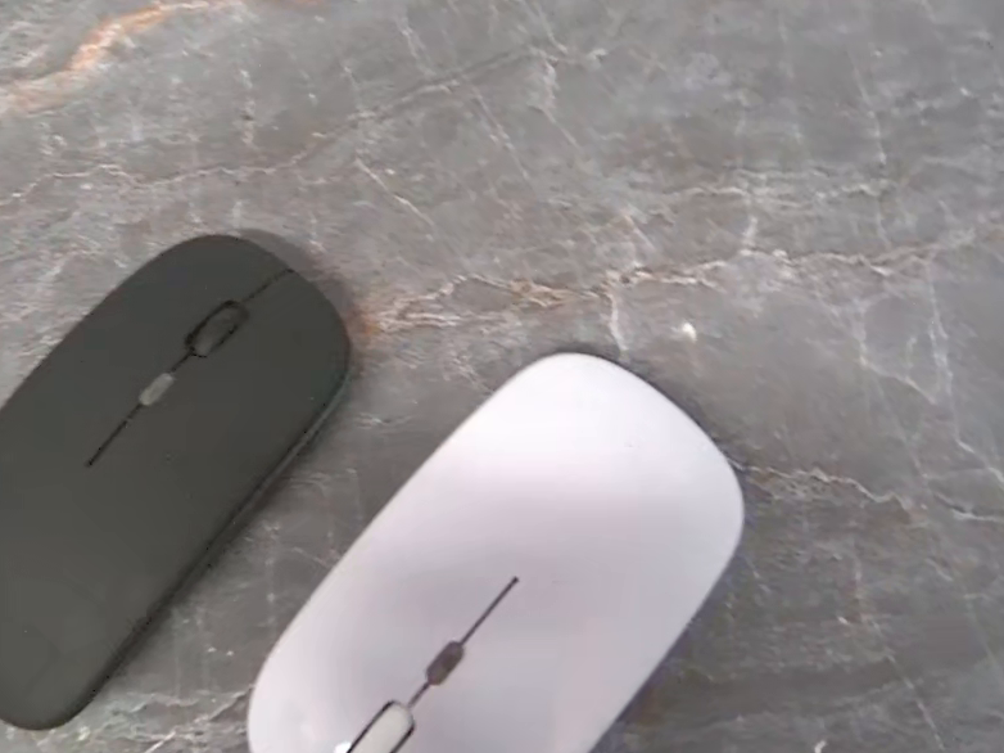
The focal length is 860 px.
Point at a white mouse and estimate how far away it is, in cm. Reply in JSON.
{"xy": [465, 653], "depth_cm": 16.1}
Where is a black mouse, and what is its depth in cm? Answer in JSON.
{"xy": [140, 438], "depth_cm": 18.1}
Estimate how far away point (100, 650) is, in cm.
17.6
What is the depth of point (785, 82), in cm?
21.8
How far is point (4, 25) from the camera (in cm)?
25.1
